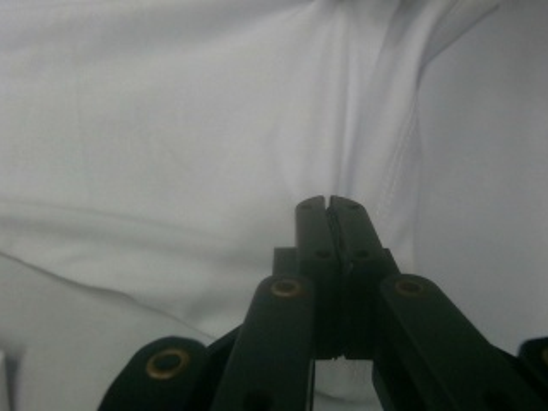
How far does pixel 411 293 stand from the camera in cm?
6.8

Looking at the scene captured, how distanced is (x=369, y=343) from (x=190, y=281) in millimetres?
68

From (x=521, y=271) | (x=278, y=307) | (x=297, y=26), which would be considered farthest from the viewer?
(x=297, y=26)

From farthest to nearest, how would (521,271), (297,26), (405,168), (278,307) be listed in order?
(297,26) → (405,168) → (521,271) → (278,307)

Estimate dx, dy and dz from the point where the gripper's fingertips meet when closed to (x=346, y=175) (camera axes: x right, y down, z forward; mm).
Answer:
(10, -17, 16)

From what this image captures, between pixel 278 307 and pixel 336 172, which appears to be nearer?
pixel 278 307

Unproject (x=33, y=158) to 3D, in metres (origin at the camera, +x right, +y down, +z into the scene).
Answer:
(-0.096, -0.019, 0.151)

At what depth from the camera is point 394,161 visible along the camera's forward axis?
0.130 meters

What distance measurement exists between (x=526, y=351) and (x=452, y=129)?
109 millimetres

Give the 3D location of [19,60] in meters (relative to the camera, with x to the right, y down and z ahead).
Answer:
(-0.112, -0.064, 0.168)

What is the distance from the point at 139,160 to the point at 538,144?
156mm

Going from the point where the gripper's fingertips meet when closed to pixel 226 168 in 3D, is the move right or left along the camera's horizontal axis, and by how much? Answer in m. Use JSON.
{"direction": "left", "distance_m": 0.034}

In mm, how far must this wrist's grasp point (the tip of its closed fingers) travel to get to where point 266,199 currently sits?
31

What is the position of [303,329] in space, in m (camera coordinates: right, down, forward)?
(0.005, 0.021, 0.062)

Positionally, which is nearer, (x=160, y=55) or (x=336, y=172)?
(x=336, y=172)

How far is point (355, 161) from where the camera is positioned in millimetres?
130

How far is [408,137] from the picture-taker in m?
0.136

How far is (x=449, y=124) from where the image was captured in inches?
5.72

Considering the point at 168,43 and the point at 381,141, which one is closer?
the point at 381,141

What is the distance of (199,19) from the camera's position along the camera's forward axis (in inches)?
6.51

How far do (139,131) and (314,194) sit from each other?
7.8cm

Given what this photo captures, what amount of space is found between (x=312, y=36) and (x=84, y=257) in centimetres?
12.7

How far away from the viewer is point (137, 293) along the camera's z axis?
0.412 feet

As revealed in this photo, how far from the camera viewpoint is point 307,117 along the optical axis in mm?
143

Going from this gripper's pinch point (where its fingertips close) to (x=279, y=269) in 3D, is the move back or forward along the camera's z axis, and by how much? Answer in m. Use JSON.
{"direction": "back", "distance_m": 0.028}

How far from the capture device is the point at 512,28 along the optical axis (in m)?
0.160

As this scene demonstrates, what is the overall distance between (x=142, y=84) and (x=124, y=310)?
0.094 meters
